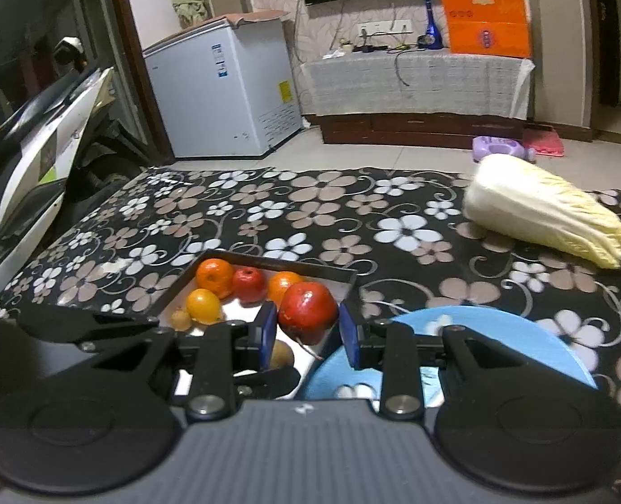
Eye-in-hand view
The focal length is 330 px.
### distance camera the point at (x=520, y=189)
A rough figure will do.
about 0.29 m

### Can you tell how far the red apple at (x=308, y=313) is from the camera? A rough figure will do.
about 0.14 m

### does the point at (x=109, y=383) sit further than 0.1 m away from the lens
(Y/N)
N

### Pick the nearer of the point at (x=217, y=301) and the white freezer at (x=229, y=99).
the point at (x=217, y=301)

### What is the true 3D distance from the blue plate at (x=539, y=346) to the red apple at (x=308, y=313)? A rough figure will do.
about 0.18 m

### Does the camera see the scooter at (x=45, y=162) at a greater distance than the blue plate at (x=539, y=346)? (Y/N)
Y

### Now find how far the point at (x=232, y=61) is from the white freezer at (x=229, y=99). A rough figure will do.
about 0.24 m

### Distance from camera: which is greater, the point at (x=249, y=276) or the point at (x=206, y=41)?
the point at (x=206, y=41)

